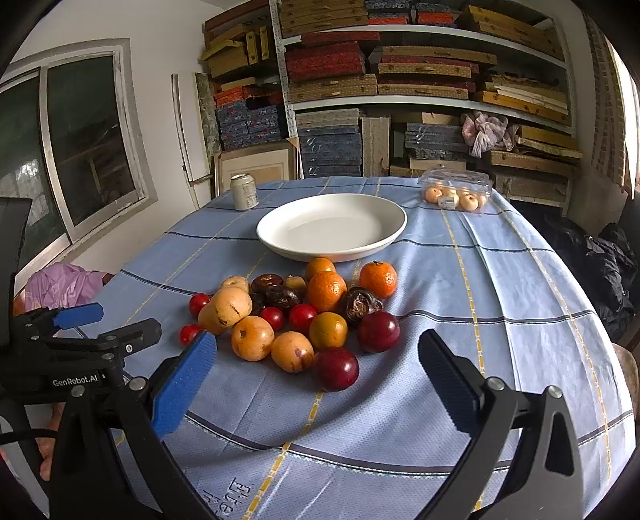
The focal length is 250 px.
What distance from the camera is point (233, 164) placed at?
150.8 centimetres

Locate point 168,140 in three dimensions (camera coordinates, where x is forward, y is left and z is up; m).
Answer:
(1.220, 0.943, 0.785)

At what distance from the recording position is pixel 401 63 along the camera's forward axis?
0.94 m

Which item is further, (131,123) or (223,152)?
(223,152)

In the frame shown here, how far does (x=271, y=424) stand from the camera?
17.0 centimetres

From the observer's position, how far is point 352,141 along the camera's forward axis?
133.6 centimetres

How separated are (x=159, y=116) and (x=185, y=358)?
167.8cm

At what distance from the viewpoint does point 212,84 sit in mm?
1351

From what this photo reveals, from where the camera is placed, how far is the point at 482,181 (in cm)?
41.7

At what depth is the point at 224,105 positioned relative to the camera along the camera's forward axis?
1.44 meters

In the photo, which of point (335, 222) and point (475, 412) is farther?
point (335, 222)

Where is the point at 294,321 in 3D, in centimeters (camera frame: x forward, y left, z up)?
(24.6, 2.2, -5.9)

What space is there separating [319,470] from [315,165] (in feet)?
5.11

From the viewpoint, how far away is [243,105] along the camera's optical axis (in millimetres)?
1418

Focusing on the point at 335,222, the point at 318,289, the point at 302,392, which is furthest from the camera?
the point at 335,222

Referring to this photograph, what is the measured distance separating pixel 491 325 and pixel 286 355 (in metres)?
0.22

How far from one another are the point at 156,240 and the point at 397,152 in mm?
1405
